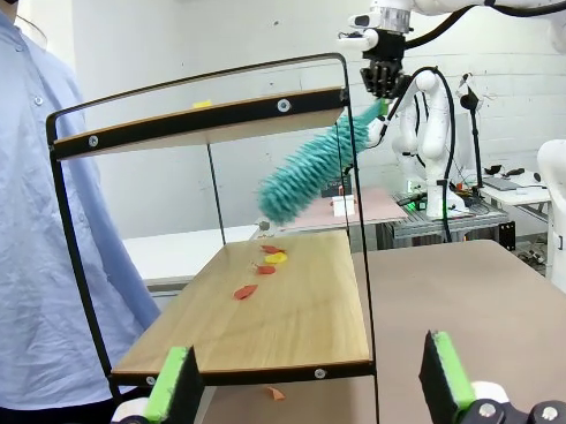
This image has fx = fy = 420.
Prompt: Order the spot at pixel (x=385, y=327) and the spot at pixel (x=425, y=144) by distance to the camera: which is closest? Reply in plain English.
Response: Looks like the spot at pixel (x=385, y=327).

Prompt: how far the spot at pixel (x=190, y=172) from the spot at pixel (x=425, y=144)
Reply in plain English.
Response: My estimate is 6.6 ft.

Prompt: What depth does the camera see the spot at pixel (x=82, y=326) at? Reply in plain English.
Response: 1.5 ft, roughly.

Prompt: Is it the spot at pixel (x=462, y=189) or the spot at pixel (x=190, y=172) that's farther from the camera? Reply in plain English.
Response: The more distant is the spot at pixel (x=190, y=172).

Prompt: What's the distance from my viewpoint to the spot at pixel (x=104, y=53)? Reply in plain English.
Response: Estimated at 7.0 ft.

